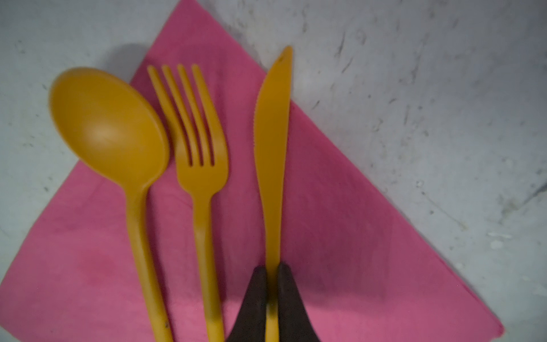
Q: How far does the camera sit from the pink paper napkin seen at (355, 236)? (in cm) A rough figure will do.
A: 9 centimeters
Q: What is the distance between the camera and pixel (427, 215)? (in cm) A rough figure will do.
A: 9 centimeters
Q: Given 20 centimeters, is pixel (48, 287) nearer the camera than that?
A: yes
